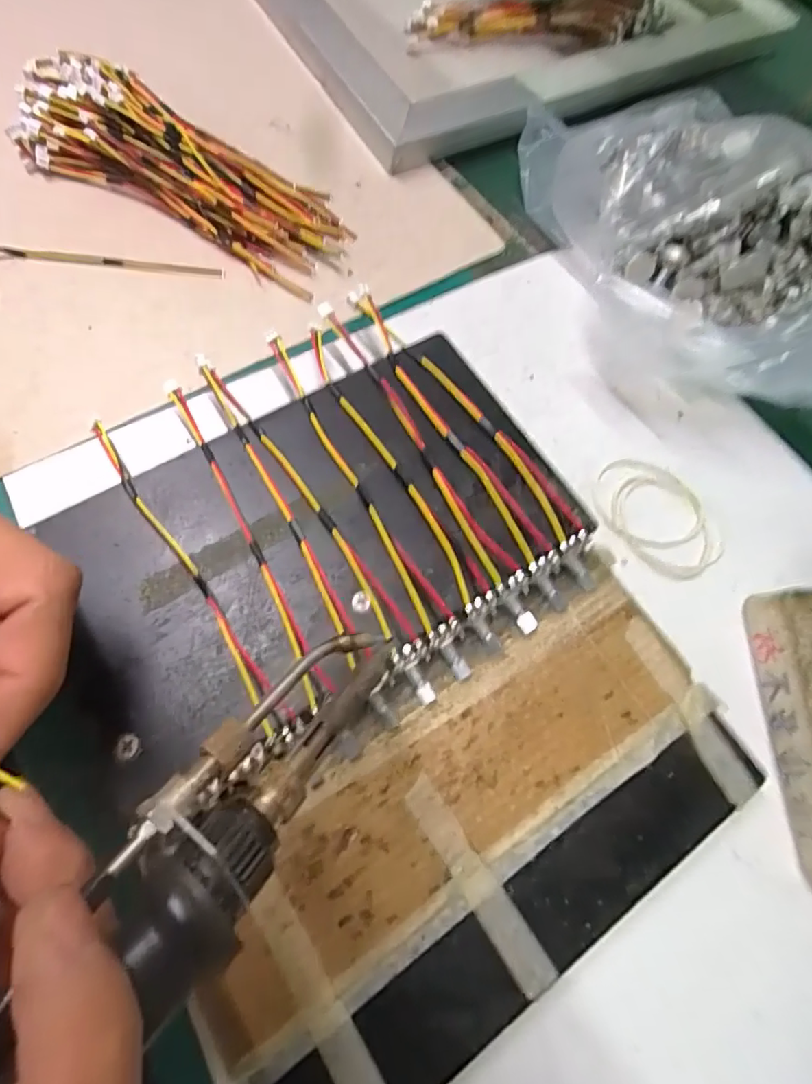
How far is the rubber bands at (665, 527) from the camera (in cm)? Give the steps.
Edge pixels: (605, 465), (709, 569)
Physical size ≈ 7.0 cm
Size in pixels = √((709 − 605)² + (569 − 465)²) = 147 px
Focal length ≈ 550 px
Distance = focal length × physical size ÷ size in pixels = 550 × 7.0 ÷ 147 = 26.2 cm
